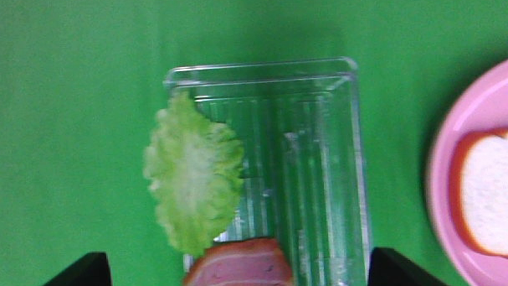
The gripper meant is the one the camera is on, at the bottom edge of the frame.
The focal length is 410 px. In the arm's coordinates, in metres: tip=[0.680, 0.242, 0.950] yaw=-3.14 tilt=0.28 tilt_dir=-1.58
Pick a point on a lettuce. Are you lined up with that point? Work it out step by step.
Lettuce: at (194, 154)
Going straight down, the gripper lands at: (232, 186)
Offset right in the image ≈ -0.029 m
Offset up in the image ≈ 0.027 m
Image right, in the arm's axes = (cos(yaw), sin(yaw)) = (cos(-3.14), sin(-3.14)) = (-1.000, -0.002)
Image up, in the arm's axes = (-sin(yaw), cos(yaw)) = (0.002, -1.000)
Move = offset right × image right + offset up × image up = -0.029 × (-1.000, -0.002) + 0.027 × (0.002, -1.000) = (0.029, -0.027) m
New position = tip + move = (0.680, 0.242) + (0.029, -0.027) = (0.709, 0.215) m
Length of the move = √(0.029² + (-0.027)²) = 0.040 m
Lined up (within 0.02 m)? 0.040 ≥ 0.02, so no
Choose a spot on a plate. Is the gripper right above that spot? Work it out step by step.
Plate: at (480, 109)
Going straight down, the gripper lands at: (232, 186)
Offset right in the image ≈ 0.194 m
Offset up in the image ≈ 0.066 m
Image right, in the arm's axes = (cos(yaw), sin(yaw)) = (cos(-3.14), sin(-3.14)) = (-1.000, -0.002)
Image up, in the arm's axes = (-sin(yaw), cos(yaw)) = (0.002, -1.000)
Move = offset right × image right + offset up × image up = 0.194 × (-1.000, -0.002) + 0.066 × (0.002, -1.000) = (-0.194, -0.066) m
New position = tip + move = (0.680, 0.242) + (-0.194, -0.066) = (0.486, 0.176) m
Length of the move = √((-0.194)² + (-0.066)²) = 0.205 m
Lined up (within 0.02 m)? 0.205 ≥ 0.02, so no
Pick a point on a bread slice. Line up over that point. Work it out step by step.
Bread slice: at (479, 165)
Going straight down, the gripper lands at: (232, 186)
Offset right in the image ≈ 0.186 m
Offset up in the image ≈ 0.022 m
Image right, in the arm's axes = (cos(yaw), sin(yaw)) = (cos(-3.14), sin(-3.14)) = (-1.000, -0.002)
Image up, in the arm's axes = (-sin(yaw), cos(yaw)) = (0.002, -1.000)
Move = offset right × image right + offset up × image up = 0.186 × (-1.000, -0.002) + 0.022 × (0.002, -1.000) = (-0.186, -0.022) m
New position = tip + move = (0.680, 0.242) + (-0.186, -0.022) = (0.494, 0.220) m
Length of the move = √((-0.186)² + (-0.022)²) = 0.187 m
Lined up before moving (within 0.02 m)? 0.187 ≥ 0.02, so no
